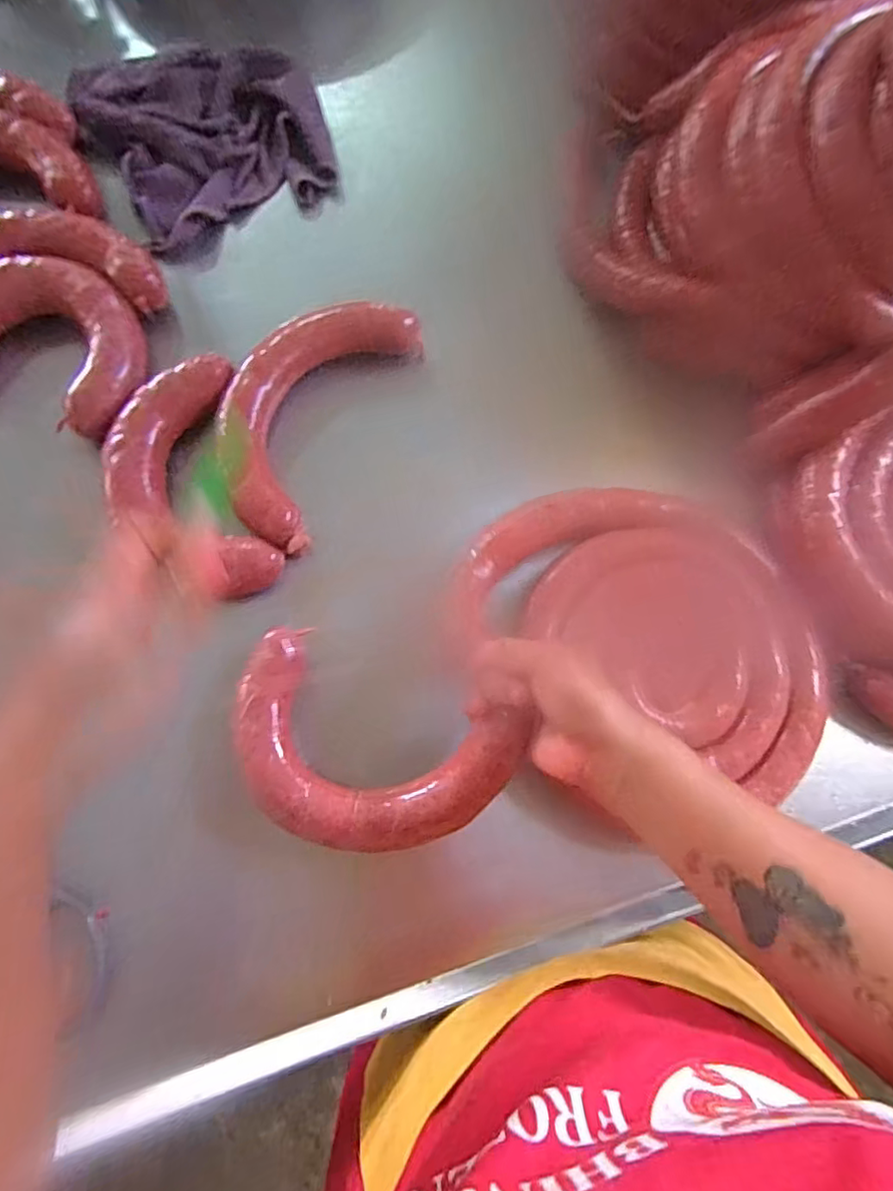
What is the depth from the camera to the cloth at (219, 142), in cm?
55.7
